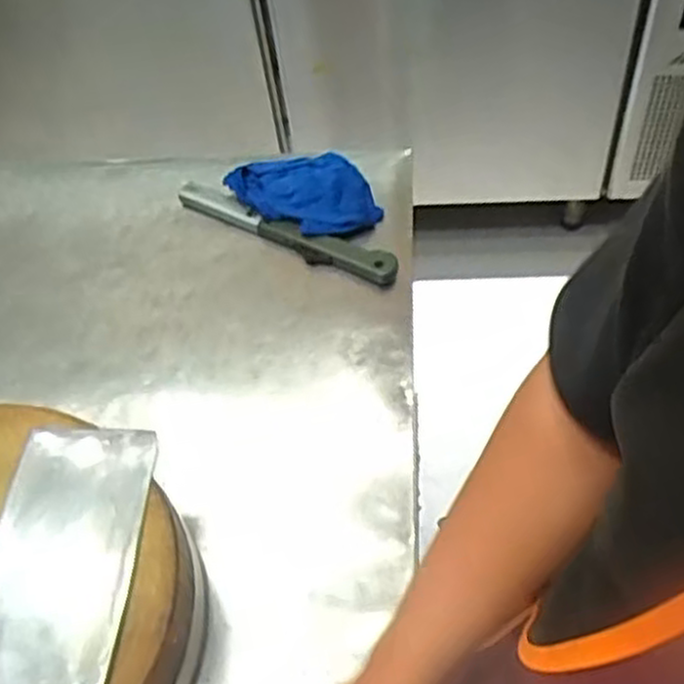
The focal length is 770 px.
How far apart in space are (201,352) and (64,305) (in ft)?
0.60

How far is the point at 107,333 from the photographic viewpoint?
86.1cm

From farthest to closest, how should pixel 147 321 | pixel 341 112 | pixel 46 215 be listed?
pixel 341 112
pixel 46 215
pixel 147 321

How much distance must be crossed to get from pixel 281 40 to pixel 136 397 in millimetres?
1093

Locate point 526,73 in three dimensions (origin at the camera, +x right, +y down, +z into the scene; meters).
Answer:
(0.411, -0.565, 1.781)

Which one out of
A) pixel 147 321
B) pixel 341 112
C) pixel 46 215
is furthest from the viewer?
pixel 341 112

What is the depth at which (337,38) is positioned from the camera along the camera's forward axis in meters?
1.68

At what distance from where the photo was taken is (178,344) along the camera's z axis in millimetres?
832

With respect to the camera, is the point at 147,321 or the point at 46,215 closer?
the point at 147,321

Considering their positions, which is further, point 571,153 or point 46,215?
point 571,153

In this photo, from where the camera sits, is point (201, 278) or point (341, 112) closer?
point (201, 278)

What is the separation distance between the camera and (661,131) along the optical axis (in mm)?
1746

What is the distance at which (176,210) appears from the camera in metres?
0.98

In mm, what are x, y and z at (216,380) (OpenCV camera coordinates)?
(-124, 45, 801)

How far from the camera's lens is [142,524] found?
23.81 inches

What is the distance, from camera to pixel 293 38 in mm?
1683

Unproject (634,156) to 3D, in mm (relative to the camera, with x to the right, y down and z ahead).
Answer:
(670, -404, 1795)

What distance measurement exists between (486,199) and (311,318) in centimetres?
123.7

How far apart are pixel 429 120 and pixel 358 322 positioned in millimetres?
1126

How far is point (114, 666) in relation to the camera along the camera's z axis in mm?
518

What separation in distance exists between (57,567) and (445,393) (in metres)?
1.54

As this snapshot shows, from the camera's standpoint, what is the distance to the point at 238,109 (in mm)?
1935

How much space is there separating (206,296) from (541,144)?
1.25 m
